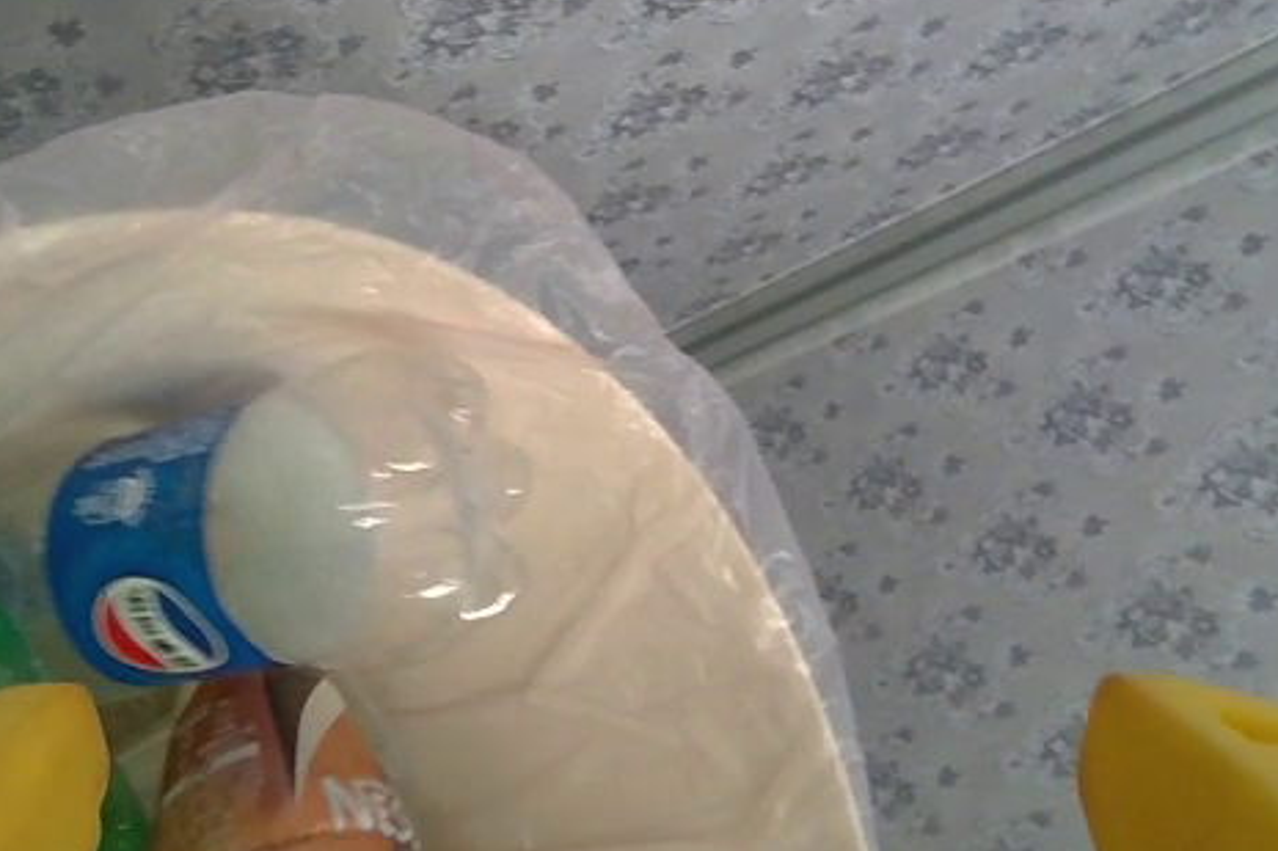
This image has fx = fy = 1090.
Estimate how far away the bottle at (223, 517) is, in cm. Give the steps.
True size ≈ 5.4 cm
Opposite edges: (189, 418), (275, 665)
Size in pixels = √((275 - 189)² + (665 - 418)²) = 262 px
Depth = focal length × true size / size in pixels = 1090 × 5.4 / 262 = 22.5 cm
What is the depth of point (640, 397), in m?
0.25
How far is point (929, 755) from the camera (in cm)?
64.4
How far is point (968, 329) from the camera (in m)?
0.66
